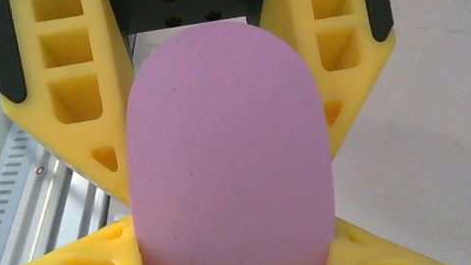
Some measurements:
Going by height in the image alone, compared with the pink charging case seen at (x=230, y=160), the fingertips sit lower.
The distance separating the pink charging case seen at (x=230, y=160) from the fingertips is 3.0 cm.
